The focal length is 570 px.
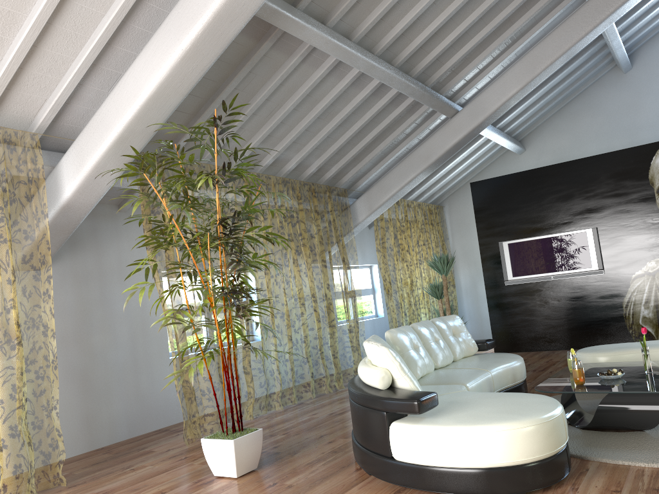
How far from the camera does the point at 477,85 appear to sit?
287 inches

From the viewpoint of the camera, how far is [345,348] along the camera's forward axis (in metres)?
11.8

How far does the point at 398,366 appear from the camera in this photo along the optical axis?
11.3ft

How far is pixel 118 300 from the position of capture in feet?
18.4

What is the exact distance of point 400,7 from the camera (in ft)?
17.4

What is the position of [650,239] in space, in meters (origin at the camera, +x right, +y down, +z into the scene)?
(4.16, -0.10, 7.40)

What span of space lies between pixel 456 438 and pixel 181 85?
9.31ft

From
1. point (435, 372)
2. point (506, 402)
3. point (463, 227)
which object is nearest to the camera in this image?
point (506, 402)

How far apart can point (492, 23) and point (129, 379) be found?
5.35 metres

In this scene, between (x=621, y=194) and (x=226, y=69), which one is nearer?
(x=226, y=69)

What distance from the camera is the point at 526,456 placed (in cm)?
284

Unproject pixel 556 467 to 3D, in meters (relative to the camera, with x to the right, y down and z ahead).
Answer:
(1.16, 1.13, 2.91)

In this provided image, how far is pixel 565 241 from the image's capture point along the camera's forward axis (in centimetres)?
793

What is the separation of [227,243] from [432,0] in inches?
123

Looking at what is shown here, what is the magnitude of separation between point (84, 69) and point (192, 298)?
19.5 feet

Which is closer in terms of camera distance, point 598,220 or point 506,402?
point 506,402

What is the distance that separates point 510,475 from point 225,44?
3.08 m

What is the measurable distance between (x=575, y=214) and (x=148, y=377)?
5915mm

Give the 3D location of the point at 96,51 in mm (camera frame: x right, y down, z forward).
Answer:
(-1617, -1358, 3956)

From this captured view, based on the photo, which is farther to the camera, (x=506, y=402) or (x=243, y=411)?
(x=243, y=411)

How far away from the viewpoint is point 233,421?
3902mm

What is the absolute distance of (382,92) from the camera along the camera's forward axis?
643 cm

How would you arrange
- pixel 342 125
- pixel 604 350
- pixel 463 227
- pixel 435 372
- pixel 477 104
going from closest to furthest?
1. pixel 435 372
2. pixel 604 350
3. pixel 342 125
4. pixel 477 104
5. pixel 463 227
